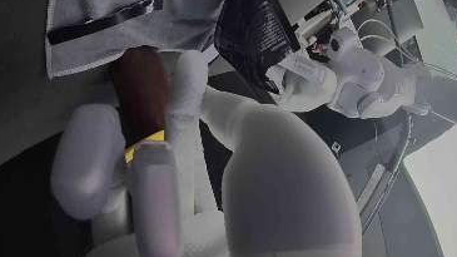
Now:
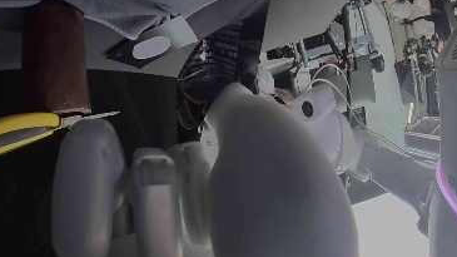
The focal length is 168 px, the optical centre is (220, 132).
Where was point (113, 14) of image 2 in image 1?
[181, 40]
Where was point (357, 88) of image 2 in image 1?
[402, 19]
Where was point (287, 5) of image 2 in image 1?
out of view
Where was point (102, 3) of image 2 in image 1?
[171, 36]
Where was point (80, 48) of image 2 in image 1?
[167, 76]
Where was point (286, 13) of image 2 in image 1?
out of view
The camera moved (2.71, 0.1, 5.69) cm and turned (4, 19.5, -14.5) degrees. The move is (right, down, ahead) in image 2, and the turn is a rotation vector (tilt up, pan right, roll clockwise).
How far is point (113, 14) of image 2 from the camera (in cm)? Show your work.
In image 1: (181, 40)
Lens distortion: too large to triangulate
Estimated depth ≈ 18.0 cm
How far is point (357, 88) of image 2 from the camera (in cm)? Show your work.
In image 1: (402, 19)
Lens distortion: too large to triangulate
Estimated depth ≈ 108.5 cm
